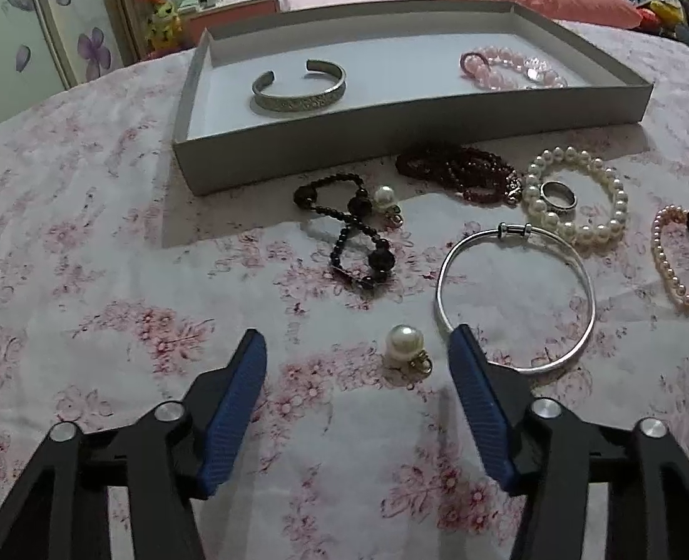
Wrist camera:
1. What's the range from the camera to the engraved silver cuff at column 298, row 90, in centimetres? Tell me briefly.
Approximately 25.1 centimetres.
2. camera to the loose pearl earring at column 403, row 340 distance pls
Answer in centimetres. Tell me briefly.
Roughly 13.2 centimetres.
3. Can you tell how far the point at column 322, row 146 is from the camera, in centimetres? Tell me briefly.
18.4 centimetres.
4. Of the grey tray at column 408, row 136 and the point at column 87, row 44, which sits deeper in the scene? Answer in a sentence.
It would be the point at column 87, row 44.
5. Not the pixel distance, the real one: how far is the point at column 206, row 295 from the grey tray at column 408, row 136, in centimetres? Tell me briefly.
About 12.8 centimetres, straight-line.
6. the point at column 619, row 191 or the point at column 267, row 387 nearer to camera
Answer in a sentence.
Pretty sure it's the point at column 267, row 387.
